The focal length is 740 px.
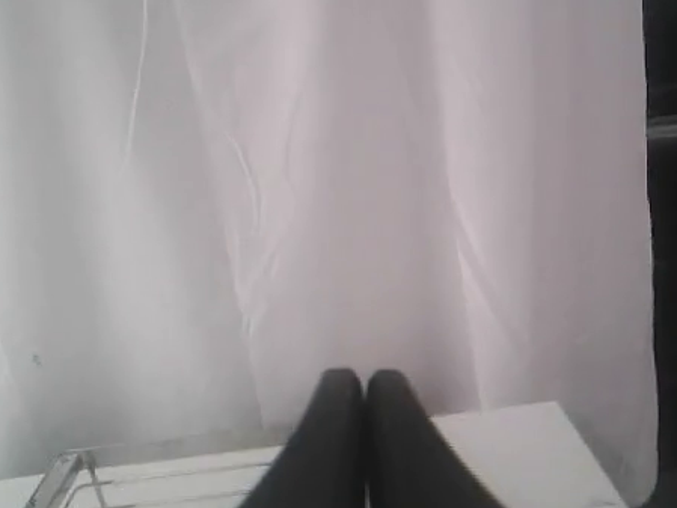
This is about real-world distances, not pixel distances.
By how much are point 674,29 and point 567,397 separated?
1154 mm

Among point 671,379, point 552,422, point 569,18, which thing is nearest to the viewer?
point 569,18

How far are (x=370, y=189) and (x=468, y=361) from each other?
0.214 meters

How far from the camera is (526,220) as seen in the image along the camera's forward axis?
710 mm

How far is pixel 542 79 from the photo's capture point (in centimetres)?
66.2

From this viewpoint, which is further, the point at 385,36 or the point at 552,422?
the point at 552,422

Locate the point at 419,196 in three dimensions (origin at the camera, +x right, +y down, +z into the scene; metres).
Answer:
(0.077, -0.054, 0.700)

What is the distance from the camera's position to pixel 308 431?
3.66 inches

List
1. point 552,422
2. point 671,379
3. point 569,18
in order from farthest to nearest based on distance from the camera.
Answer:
point 671,379 > point 552,422 > point 569,18

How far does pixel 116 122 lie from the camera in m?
0.666

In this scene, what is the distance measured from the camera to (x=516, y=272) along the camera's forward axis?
2.395ft

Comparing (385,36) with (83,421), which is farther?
(83,421)

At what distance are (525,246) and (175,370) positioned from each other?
0.369 meters

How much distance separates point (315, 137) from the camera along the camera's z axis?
26.58 inches

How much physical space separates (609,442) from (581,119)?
1.177ft

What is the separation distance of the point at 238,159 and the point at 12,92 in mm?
201

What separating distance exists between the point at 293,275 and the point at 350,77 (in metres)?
0.198

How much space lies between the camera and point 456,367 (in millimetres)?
772

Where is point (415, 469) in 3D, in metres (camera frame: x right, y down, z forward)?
(0.009, 0.024, 0.084)

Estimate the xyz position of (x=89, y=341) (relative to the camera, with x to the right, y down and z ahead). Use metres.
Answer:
(-0.244, 0.086, 0.741)

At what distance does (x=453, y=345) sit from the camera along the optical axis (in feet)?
2.502

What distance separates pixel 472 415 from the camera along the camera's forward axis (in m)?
0.772

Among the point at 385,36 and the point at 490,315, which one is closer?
the point at 385,36
